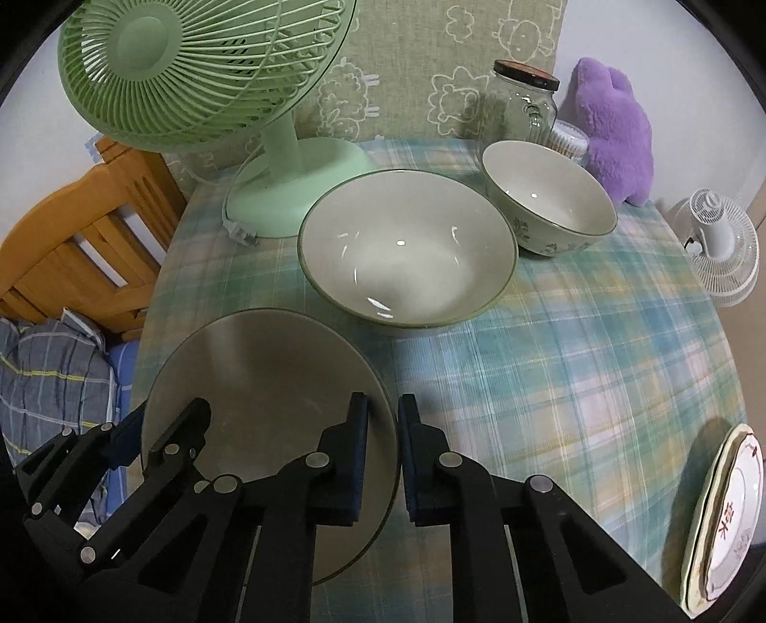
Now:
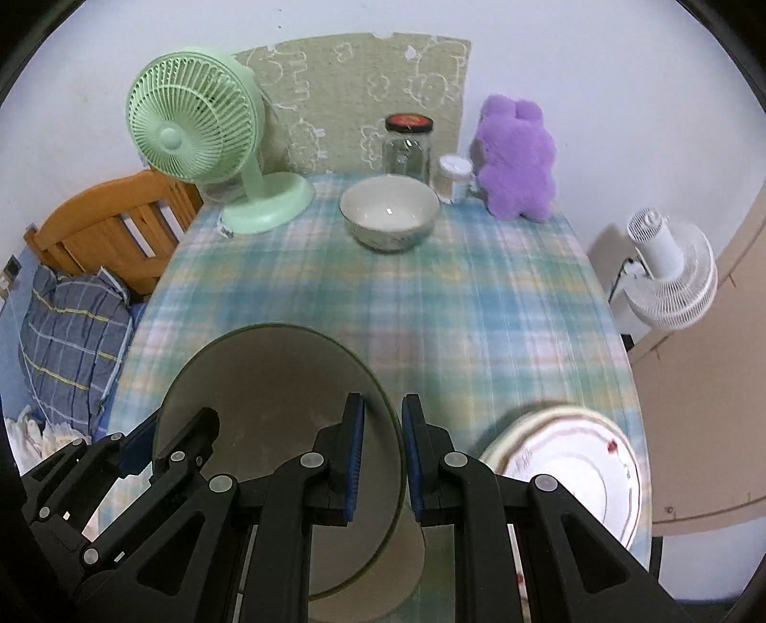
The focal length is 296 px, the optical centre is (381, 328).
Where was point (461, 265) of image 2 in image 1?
[614, 270]
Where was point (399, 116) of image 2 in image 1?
[510, 63]
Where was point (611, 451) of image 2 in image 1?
[753, 454]
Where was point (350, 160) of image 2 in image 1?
[412, 121]
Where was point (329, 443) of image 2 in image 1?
on the gripper
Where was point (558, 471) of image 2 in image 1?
[728, 487]
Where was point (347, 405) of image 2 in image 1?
on the gripper
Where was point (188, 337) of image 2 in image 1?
hidden
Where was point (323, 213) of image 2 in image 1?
hidden
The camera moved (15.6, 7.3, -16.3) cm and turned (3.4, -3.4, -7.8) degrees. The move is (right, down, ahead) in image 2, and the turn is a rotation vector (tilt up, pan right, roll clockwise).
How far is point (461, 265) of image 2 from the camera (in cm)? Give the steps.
In image 1: (614, 270)
Lens distortion: too large to triangulate
Estimated depth ≈ 38.5 cm
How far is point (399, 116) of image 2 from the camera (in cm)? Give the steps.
In image 1: (510, 63)
Lens distortion: too large to triangulate
Estimated depth ≈ 36.1 cm
